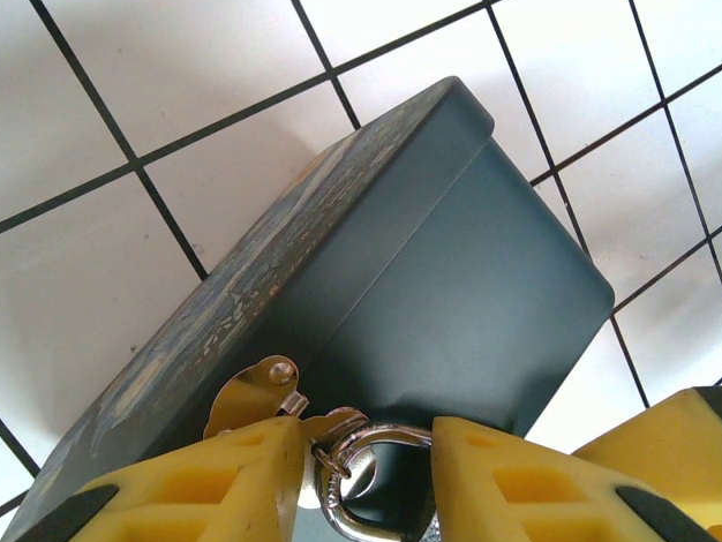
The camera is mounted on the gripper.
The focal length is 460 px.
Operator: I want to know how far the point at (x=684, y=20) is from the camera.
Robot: 29.5cm.
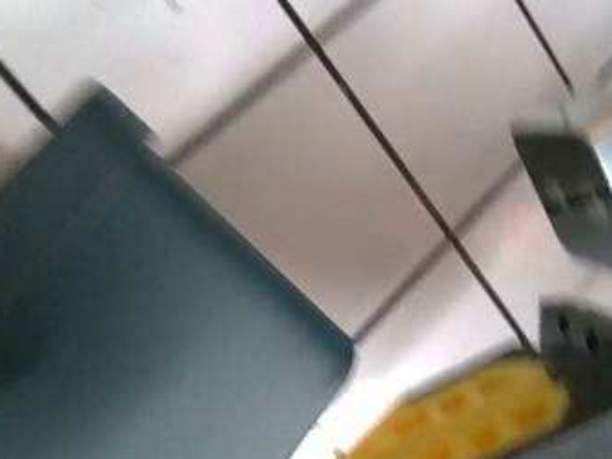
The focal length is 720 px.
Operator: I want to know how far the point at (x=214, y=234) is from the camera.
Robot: 13.6cm.
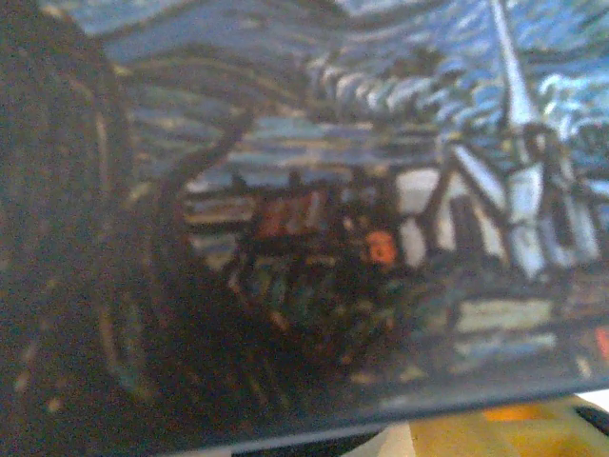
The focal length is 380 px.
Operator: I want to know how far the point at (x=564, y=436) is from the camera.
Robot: 5.8cm.
